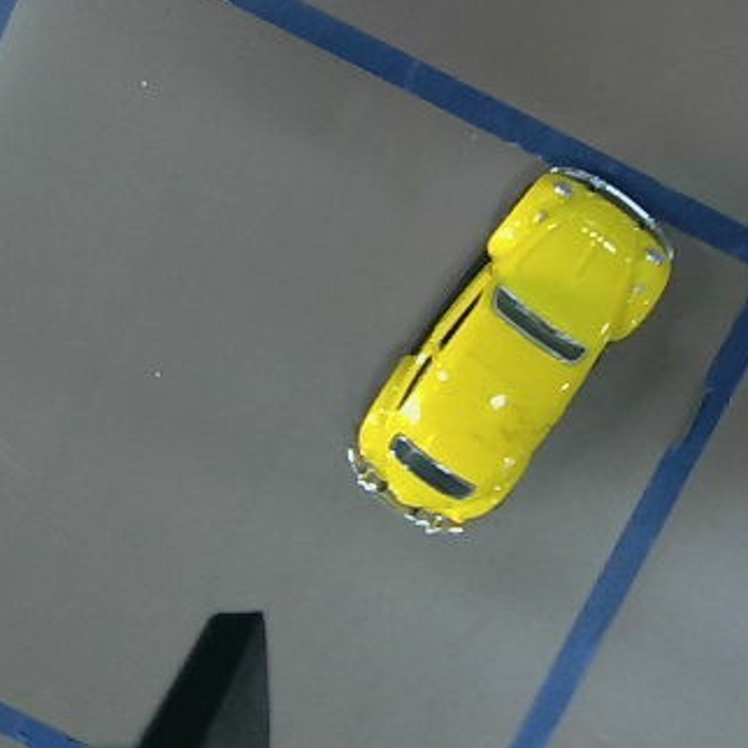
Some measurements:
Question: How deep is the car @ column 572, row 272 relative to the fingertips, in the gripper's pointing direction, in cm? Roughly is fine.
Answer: I'd say 11 centimetres.

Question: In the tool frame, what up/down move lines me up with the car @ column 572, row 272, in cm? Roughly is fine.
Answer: It's 4 centimetres up.

